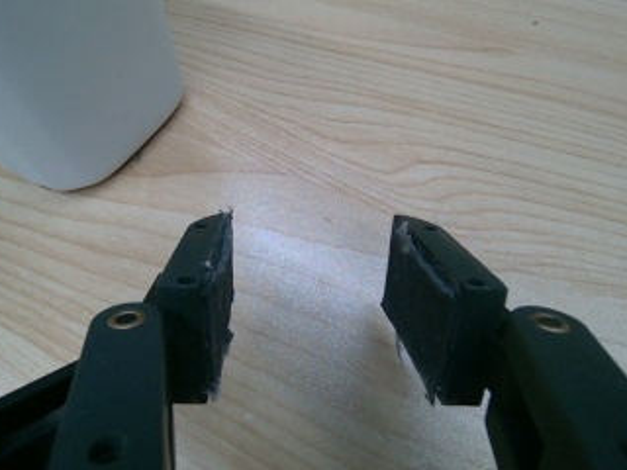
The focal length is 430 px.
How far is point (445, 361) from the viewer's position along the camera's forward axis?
0.078 metres

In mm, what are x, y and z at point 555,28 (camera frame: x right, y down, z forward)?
(100, -86, 186)

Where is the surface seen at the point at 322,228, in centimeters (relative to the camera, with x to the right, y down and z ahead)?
(0.2, -0.2, 13.5)

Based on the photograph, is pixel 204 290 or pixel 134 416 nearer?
pixel 134 416

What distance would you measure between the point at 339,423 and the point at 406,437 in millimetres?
16

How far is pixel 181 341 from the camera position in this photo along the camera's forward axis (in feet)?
0.241

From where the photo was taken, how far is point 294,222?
0.136 metres

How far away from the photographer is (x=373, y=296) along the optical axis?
0.406 feet

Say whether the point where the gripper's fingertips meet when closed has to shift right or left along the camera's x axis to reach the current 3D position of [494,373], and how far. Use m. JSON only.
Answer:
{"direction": "right", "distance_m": 0.032}

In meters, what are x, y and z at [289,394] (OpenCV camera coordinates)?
(-0.006, 0.041, 0.109)

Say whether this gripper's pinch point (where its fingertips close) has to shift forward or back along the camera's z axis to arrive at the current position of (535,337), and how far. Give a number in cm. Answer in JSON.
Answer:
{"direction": "back", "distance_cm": 4.5}

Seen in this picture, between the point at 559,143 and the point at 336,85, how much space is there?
8.2cm

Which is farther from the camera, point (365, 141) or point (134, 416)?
point (365, 141)

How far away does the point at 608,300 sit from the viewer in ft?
0.409

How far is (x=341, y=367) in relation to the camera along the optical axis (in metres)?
0.113

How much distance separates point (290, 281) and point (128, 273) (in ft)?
0.164

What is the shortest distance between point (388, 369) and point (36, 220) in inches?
4.81

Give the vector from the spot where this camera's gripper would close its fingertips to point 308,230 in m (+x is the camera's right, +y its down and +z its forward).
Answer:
(0.000, -0.008, 0.022)

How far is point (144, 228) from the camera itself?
135 mm

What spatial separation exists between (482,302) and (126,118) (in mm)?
120

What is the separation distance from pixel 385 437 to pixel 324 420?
1.5 centimetres

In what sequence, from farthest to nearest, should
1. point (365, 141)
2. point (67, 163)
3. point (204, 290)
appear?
point (365, 141)
point (67, 163)
point (204, 290)

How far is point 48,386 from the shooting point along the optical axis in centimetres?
6.3

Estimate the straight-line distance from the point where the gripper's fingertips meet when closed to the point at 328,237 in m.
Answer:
0.022

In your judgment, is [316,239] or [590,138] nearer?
[316,239]

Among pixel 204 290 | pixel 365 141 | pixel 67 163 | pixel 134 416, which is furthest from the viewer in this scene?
pixel 365 141

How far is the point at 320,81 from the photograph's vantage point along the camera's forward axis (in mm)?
170
